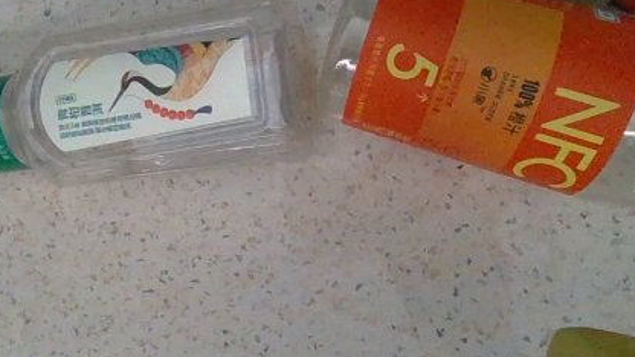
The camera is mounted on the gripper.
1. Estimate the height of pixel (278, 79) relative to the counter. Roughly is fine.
It's 0.06 meters up.
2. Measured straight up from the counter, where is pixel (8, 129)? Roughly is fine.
Its height is 0.05 meters.
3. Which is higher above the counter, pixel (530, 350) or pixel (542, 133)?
Pixel (542, 133) is higher.
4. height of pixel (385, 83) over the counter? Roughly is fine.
It's 0.06 meters up.
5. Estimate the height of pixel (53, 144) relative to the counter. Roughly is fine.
It's 0.06 meters up.
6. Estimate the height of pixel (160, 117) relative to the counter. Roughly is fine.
Its height is 0.06 meters.
